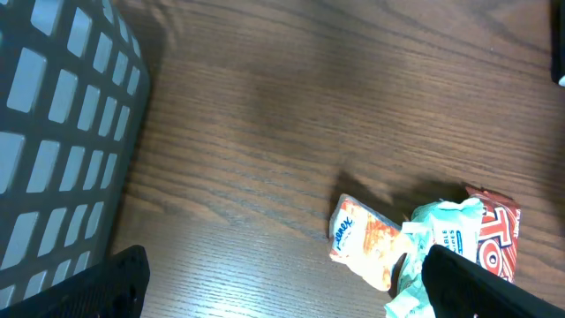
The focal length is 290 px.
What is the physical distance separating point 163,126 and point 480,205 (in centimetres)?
28.5

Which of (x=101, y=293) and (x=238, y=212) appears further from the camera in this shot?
(x=238, y=212)

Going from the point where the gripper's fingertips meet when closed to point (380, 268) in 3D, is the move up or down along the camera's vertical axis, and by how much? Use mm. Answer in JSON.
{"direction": "down", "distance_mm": 49}

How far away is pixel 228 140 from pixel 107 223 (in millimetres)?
123

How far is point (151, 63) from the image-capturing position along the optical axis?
269 millimetres

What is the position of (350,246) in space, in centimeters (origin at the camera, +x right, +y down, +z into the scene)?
(4.9, 6.5, 21.5)

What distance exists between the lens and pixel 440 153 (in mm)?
265

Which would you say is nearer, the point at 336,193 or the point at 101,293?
the point at 101,293

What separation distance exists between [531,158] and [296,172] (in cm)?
22.1

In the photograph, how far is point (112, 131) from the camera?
0.675ft

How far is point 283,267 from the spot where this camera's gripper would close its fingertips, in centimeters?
16.9

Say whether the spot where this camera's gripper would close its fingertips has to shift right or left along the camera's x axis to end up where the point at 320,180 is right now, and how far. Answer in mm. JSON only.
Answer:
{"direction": "right", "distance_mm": 33}

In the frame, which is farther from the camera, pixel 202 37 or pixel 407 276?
pixel 202 37

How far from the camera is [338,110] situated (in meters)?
0.27

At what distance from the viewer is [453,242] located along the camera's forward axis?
0.21 meters

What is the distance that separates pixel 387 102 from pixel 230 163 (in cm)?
15.7

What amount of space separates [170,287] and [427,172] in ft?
0.83

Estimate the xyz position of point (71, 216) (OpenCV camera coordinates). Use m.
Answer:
(-0.135, 0.036, 0.178)

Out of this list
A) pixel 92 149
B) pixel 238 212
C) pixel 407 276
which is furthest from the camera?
pixel 238 212

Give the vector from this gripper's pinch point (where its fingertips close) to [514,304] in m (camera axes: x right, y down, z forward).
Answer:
(0.048, -0.004, -0.037)

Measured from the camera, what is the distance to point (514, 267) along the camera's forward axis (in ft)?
0.80

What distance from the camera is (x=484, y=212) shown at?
240 mm

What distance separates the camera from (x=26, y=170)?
5.19 inches

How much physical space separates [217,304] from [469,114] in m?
0.29

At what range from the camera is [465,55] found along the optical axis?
27.5cm

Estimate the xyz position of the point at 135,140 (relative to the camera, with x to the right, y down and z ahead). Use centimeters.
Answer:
(-13.7, -1.7, 26.1)

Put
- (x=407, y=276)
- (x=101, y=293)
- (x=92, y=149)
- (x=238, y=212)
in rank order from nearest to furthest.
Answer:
(x=101, y=293) < (x=92, y=149) < (x=407, y=276) < (x=238, y=212)
